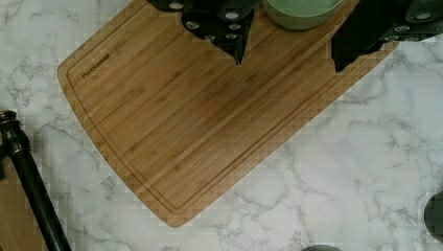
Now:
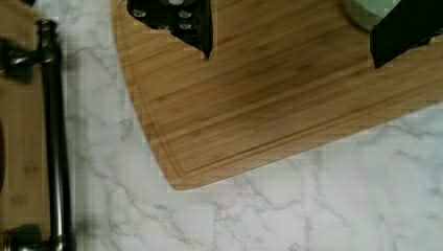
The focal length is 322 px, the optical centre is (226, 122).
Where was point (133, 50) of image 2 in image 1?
[92, 113]
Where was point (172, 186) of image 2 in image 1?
[170, 225]
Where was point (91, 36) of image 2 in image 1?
[48, 111]
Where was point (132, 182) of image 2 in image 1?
[132, 234]
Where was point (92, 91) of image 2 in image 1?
[65, 163]
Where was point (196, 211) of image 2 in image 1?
[201, 238]
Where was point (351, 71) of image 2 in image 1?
[290, 68]
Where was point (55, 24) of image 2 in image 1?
[15, 115]
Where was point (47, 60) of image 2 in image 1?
[15, 151]
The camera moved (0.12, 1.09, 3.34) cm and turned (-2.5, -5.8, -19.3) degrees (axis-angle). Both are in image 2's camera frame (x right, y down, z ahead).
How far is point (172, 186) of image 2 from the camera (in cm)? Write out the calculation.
In image 1: (170, 225)
Lens distortion: small
Without the rotation = (170, 225) rotated by (2.5, 5.8, 19.3) degrees = (175, 190)
Shift in y = 190 - 186 = 4 px, too small to triangulate
Depth by eye: about 40.8 cm
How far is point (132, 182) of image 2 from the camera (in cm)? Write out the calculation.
In image 1: (132, 234)
Lens distortion: small
Without the rotation = (132, 234) rotated by (2.5, 5.8, 19.3) degrees = (139, 185)
Shift in x = 139 - 132 = 7 px, too small to triangulate
Depth by eye: about 43.4 cm
